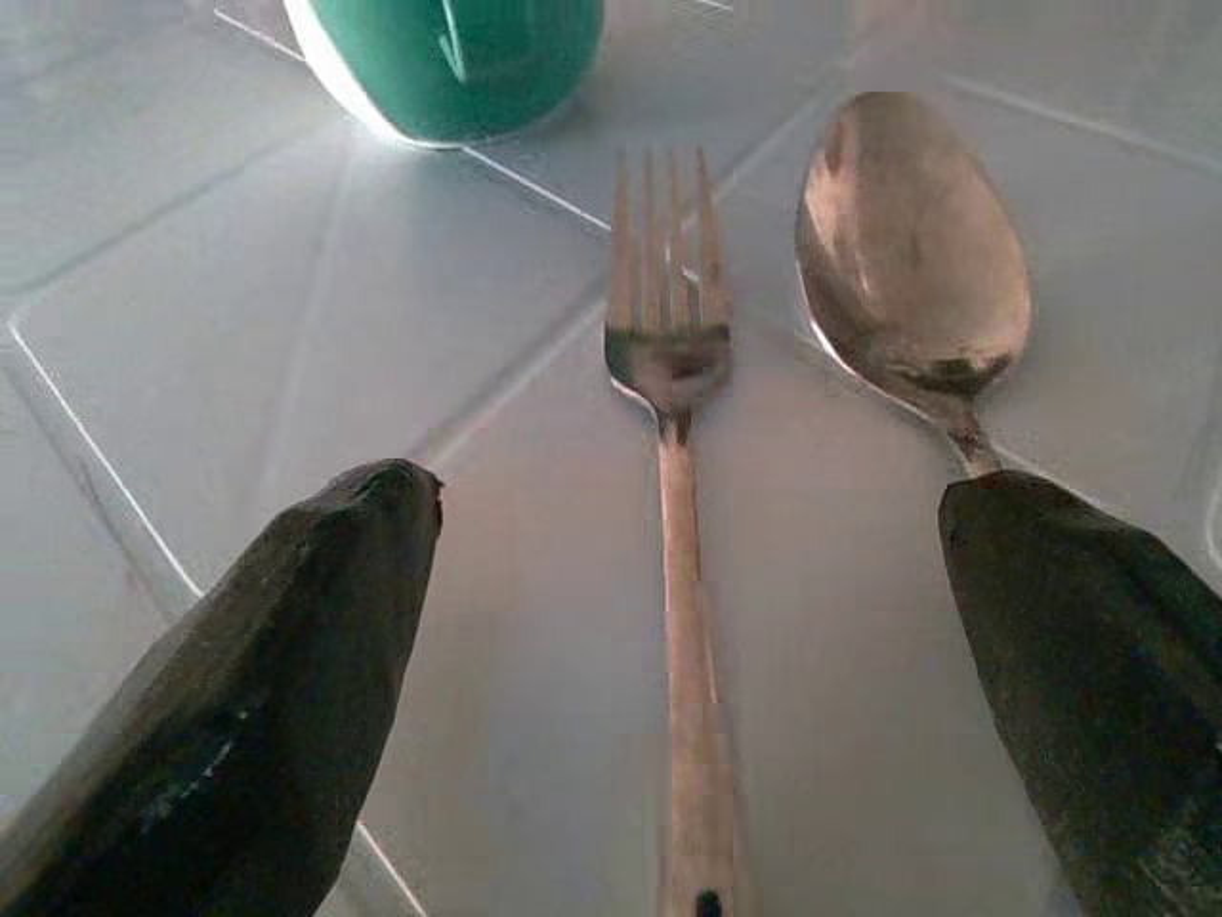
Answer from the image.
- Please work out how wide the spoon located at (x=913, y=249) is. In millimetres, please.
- 38 mm
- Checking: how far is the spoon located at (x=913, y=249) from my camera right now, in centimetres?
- 13.3 cm
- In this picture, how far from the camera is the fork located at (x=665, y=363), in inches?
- 5.5 in
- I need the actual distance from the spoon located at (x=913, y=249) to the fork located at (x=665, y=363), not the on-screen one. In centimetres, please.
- 4.7 cm
